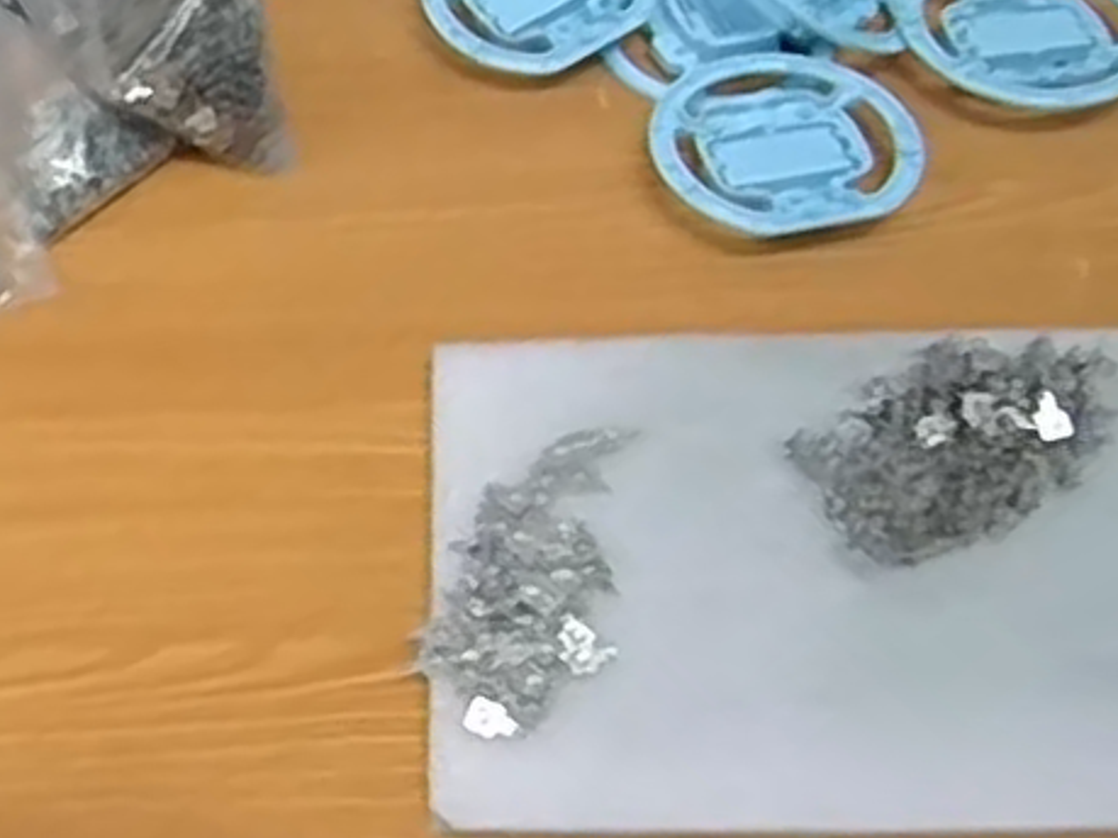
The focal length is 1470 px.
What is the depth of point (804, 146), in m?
0.593
